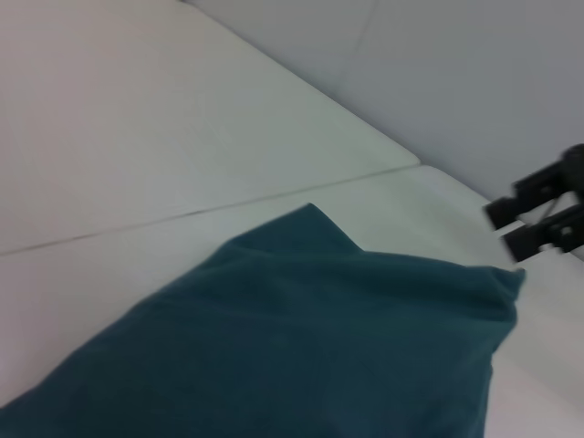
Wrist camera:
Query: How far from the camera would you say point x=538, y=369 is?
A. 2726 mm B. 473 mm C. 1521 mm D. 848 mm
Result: B
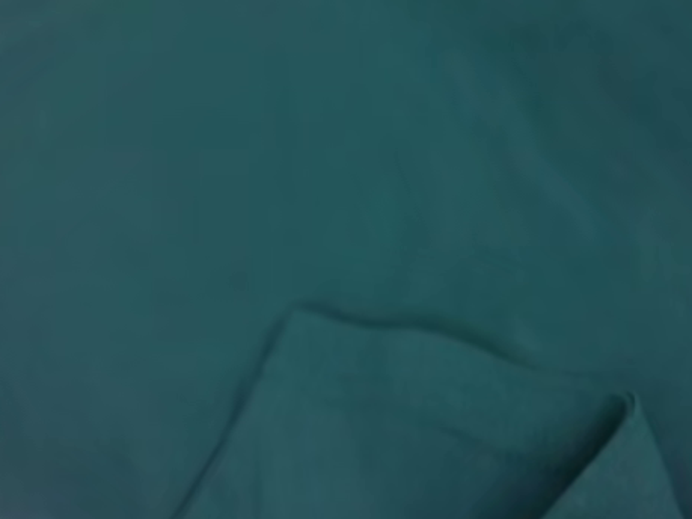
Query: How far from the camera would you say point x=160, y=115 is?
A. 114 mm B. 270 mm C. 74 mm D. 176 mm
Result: B
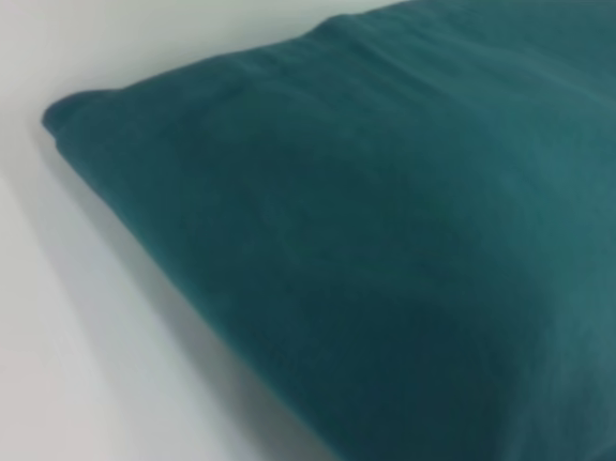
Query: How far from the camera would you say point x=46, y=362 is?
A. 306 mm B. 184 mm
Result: B
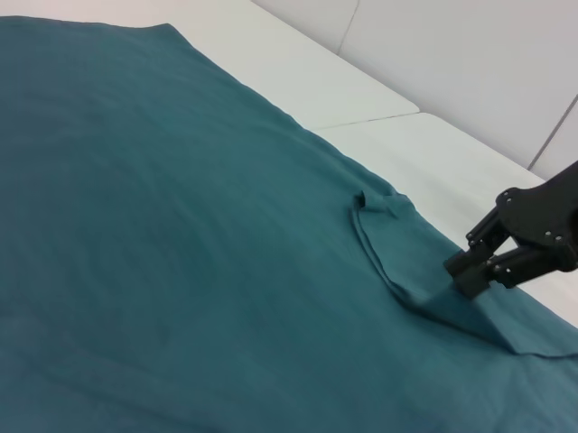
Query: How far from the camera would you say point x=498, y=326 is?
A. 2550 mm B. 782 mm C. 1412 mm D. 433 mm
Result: D
